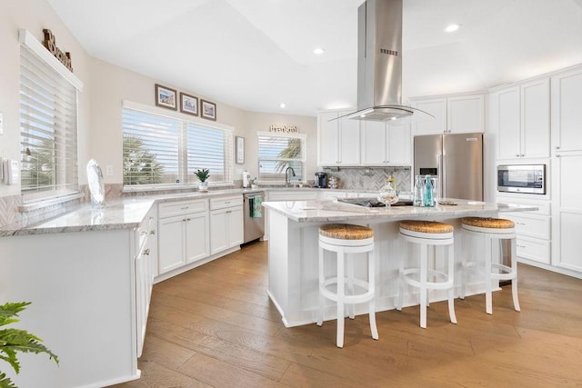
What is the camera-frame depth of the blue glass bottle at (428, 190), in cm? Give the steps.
Edge pixels: (427, 174), (429, 206)
Real span parallel to the image plane ≈ 28.2 cm
Span in pixels = sqrt((429 - 427)^2 + (206 - 174)^2) = 32 px
Focal length ≈ 300 px
Depth = focal length * real span / span in pixels = 300 * 28.2 / 32 = 264.4 cm
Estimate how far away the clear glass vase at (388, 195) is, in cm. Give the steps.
Edge pixels: (388, 181), (388, 206)
Real span parallel to the image plane ≈ 22.8 cm
Span in pixels = 206 - 181 = 25 px
Depth = focal length * real span / span in pixels = 300 * 22.8 / 25 = 273.6 cm
